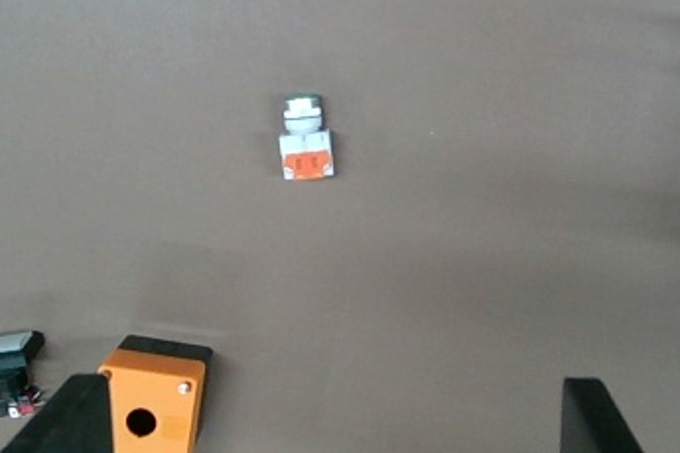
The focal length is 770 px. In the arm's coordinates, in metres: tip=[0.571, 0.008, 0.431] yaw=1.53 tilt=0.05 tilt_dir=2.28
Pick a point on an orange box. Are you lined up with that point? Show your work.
Orange box: pixel (156, 410)
Going straight down, the gripper lands at: (351, 183)
Offset right in the image ≈ -0.145 m
Offset up in the image ≈ -0.157 m
Image right, in the arm's axes = (cos(yaw), sin(yaw)) = (cos(1.53), sin(1.53)) = (0.041, 0.999)
Image up, in the arm's axes = (-sin(yaw), cos(yaw)) = (-0.999, 0.041)
Move = offset right × image right + offset up × image up = -0.145 × (0.041, 0.999) + (-0.157) × (-0.999, 0.041) = (0.151, -0.151) m
New position = tip + move = (0.571, 0.008) + (0.151, -0.151) = (0.722, -0.143) m
Distance to move = √(0.151² + (-0.151)²) = 0.214 m
Lined up (within 0.02 m)? 0.214 ≥ 0.02, so no
